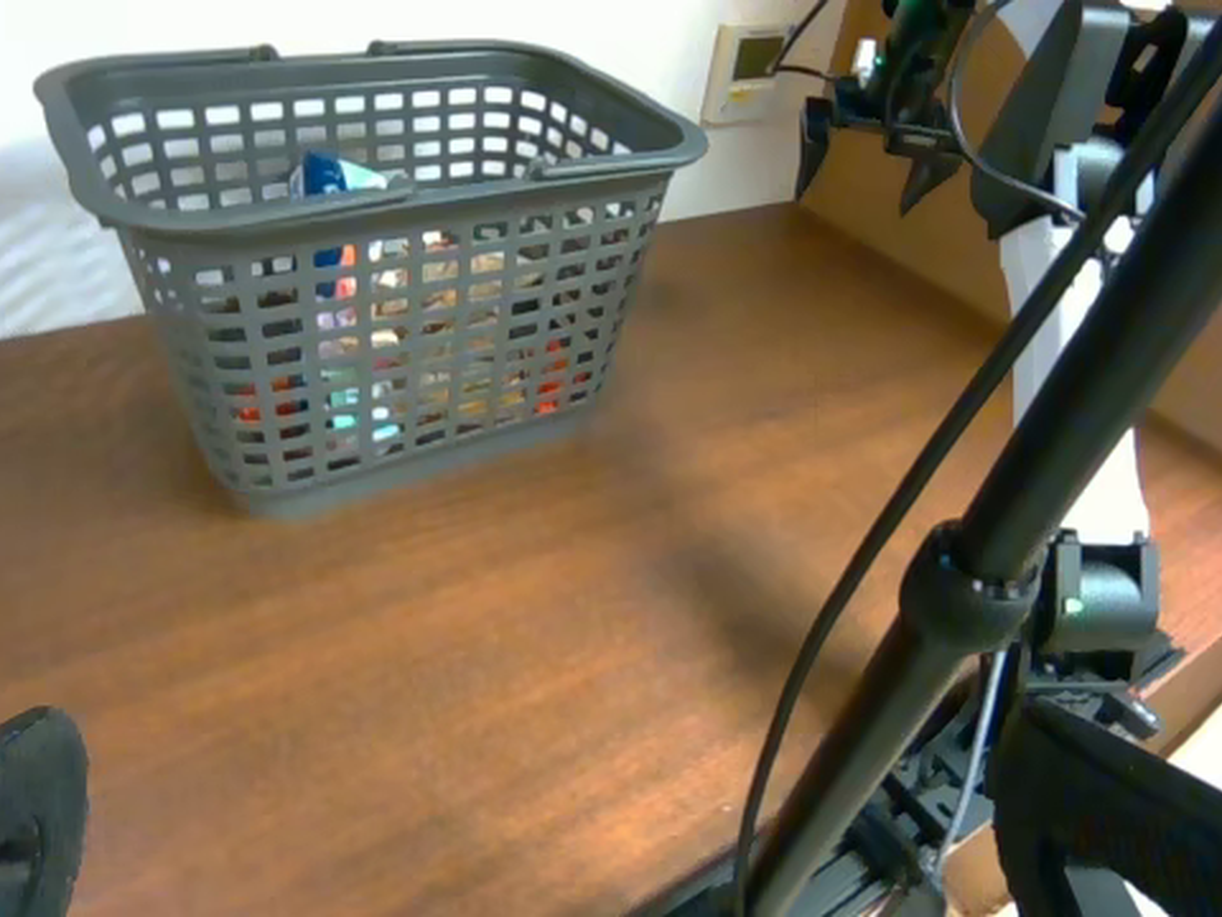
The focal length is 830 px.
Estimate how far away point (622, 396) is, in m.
0.84
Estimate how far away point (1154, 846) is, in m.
0.07
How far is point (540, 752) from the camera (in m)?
0.53
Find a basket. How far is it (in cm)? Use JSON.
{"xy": [390, 317], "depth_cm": 56.1}
